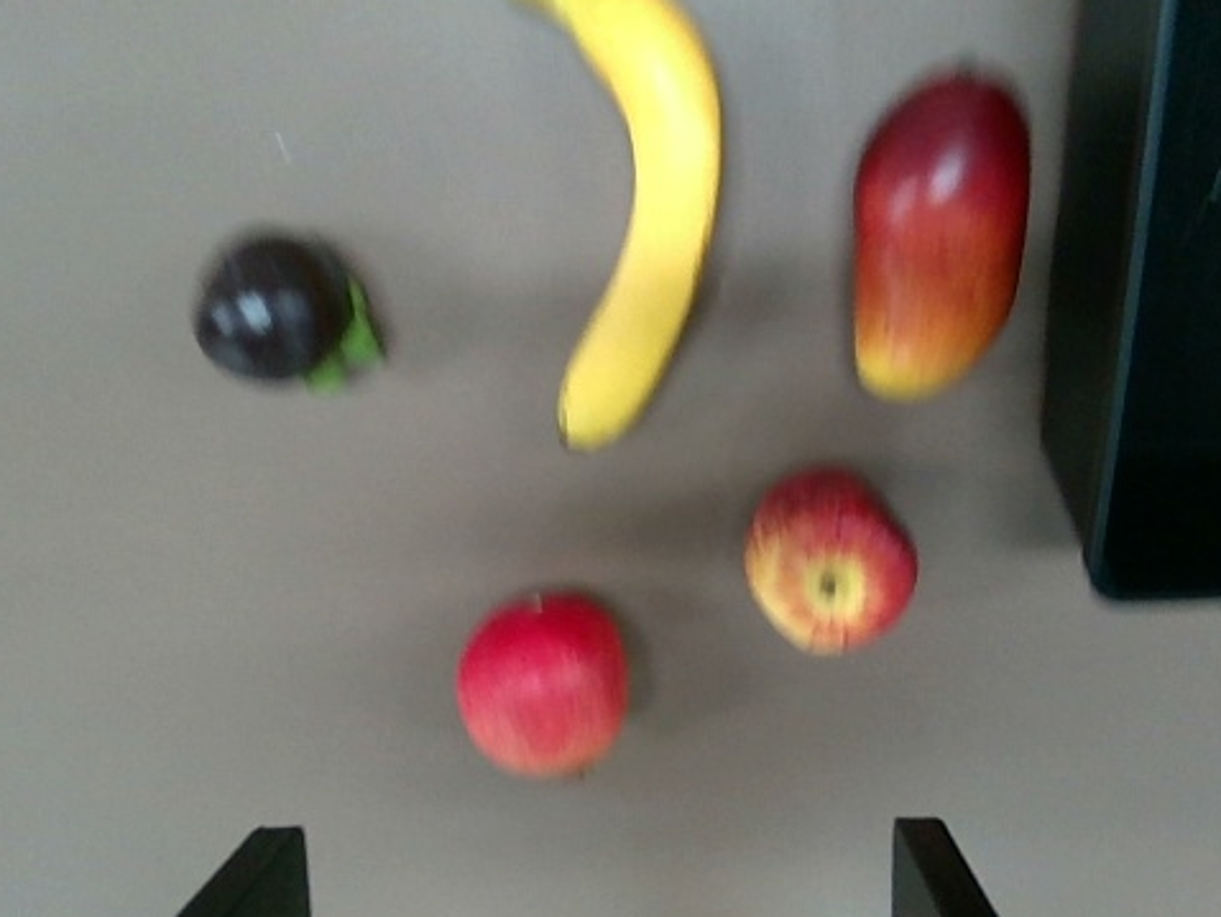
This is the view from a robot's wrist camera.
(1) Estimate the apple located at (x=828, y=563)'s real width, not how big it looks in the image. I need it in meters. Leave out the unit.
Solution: 0.06
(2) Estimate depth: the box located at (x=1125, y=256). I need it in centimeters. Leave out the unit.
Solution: 30
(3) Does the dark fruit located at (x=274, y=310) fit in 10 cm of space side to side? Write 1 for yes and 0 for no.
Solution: 1
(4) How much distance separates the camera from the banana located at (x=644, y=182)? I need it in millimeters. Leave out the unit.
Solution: 367
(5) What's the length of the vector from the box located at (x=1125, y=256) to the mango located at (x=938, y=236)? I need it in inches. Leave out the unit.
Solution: 3
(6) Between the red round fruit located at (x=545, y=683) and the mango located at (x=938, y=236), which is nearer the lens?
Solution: mango
